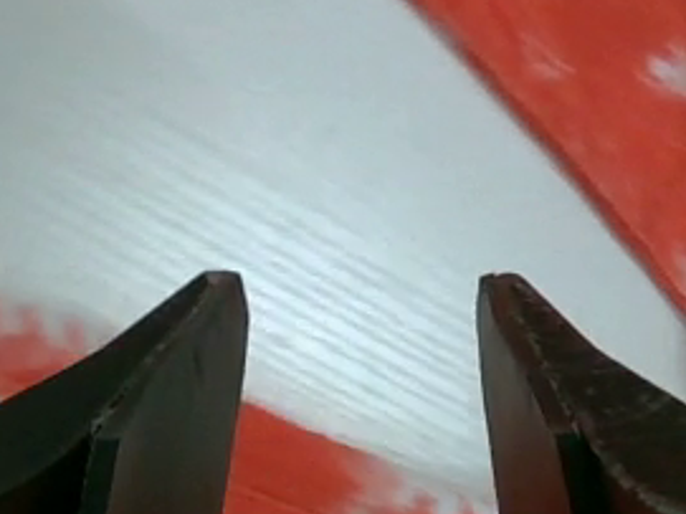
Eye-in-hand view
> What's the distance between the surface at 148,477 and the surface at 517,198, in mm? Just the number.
225
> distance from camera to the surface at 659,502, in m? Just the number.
0.061
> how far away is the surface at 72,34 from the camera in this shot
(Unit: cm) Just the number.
24.3
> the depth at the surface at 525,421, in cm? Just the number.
10.3
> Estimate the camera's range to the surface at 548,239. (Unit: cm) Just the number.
31.3
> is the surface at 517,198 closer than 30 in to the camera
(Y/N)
Y
